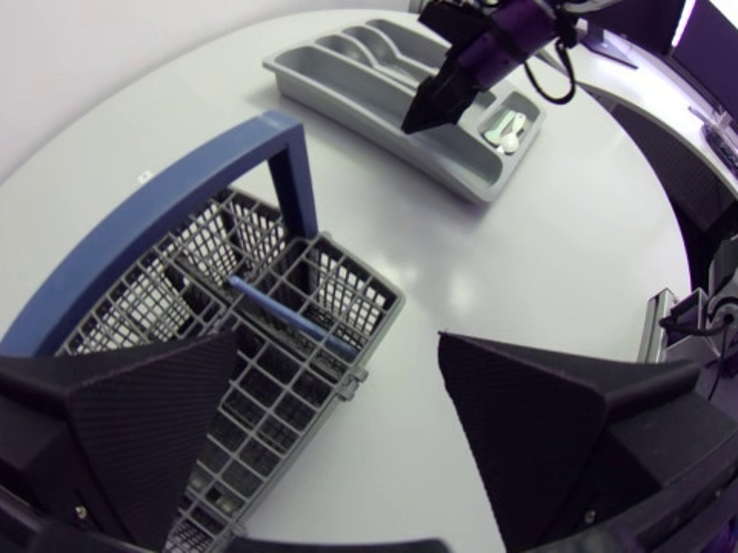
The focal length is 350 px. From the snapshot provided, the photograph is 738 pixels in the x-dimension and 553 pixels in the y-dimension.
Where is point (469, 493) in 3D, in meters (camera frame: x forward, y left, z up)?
(0.247, -0.089, -0.185)

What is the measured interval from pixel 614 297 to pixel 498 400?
1.303 ft

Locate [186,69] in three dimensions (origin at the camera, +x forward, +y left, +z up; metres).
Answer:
(0.470, 0.314, 0.361)

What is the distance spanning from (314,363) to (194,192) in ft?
0.365

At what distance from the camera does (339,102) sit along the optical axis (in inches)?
14.80

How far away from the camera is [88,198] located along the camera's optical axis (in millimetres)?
328

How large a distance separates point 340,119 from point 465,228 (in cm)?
20.8

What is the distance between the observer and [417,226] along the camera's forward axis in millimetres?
365

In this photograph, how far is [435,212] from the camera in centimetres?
37.8

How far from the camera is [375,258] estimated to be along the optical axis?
1.117 ft

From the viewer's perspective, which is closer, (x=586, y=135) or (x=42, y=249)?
(x=42, y=249)

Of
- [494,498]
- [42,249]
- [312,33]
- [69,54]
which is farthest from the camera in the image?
[312,33]

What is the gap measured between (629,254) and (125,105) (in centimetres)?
81.0

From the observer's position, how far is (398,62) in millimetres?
502

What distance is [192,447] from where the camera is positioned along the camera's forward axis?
75 millimetres

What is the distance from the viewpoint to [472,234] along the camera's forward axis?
0.370m

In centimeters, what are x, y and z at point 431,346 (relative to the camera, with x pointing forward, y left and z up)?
(30.6, -5.6, -6.3)

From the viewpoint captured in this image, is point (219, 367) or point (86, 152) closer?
point (219, 367)

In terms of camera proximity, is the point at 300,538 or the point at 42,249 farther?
the point at 42,249

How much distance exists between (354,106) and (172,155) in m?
0.238

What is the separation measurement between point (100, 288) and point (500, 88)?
0.565m

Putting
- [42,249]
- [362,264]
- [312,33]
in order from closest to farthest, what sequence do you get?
[362,264], [42,249], [312,33]

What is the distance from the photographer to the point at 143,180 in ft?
1.149
